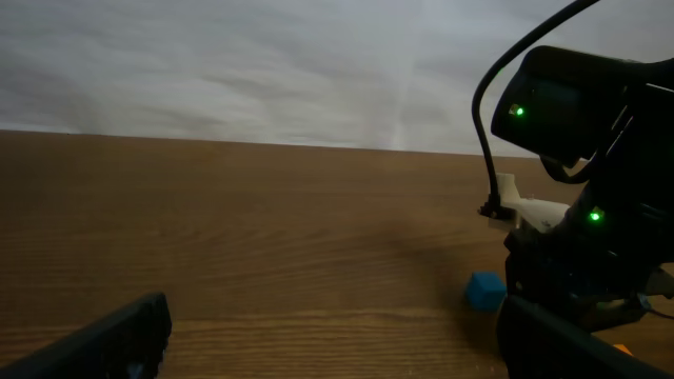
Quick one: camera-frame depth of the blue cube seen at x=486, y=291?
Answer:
It's roughly 33.2 cm from the lens.
